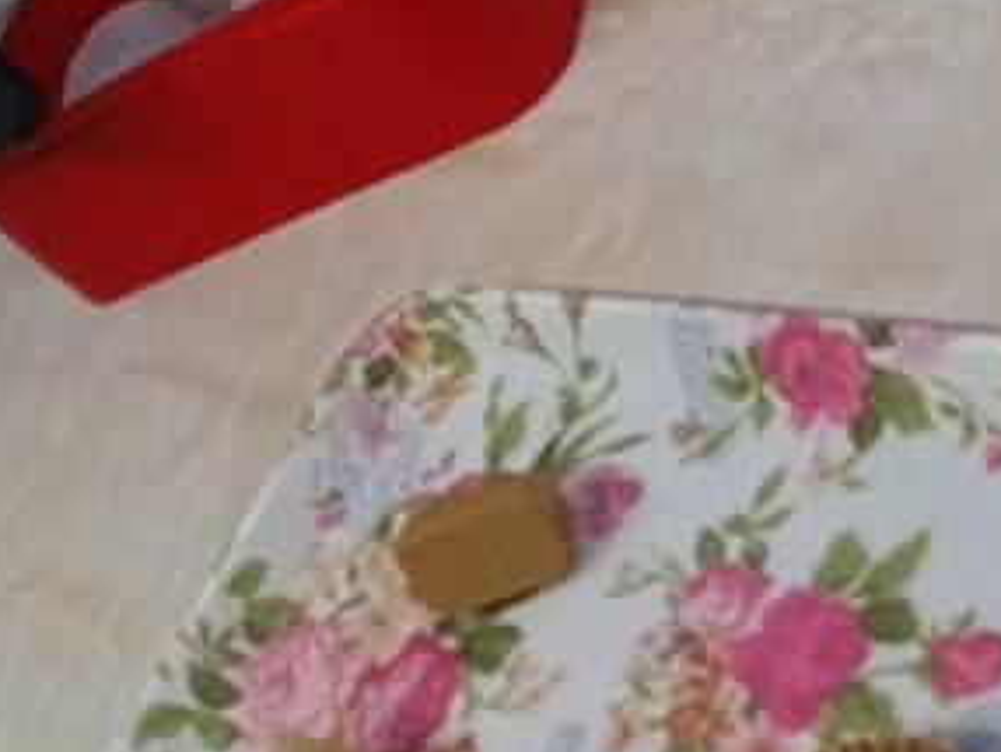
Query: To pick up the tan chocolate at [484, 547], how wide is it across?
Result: 0.9 inches
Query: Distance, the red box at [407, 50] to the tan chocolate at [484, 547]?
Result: 5.8 inches
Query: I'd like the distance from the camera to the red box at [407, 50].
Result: 16.1 inches
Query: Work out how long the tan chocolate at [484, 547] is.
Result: 1.3 inches
